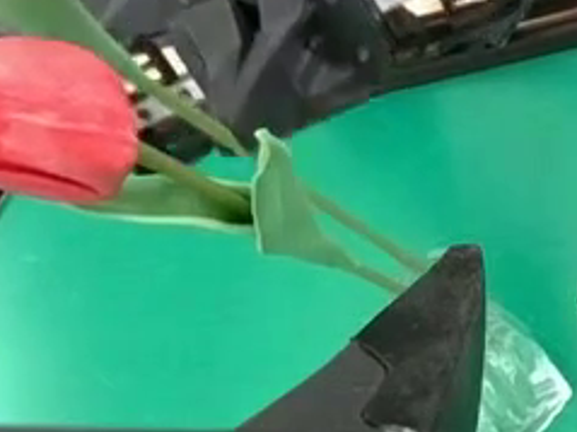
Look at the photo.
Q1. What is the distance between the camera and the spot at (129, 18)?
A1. Depth: 332.1cm.

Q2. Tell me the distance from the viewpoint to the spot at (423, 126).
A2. Roughly 58.1cm.

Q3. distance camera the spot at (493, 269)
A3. It's 46.1cm away.

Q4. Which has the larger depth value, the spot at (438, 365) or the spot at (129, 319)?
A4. The spot at (129, 319) lies farther out.

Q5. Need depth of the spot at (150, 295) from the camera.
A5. Depth: 60.7cm.

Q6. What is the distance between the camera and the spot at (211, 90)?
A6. Somewhere near 27.7cm.

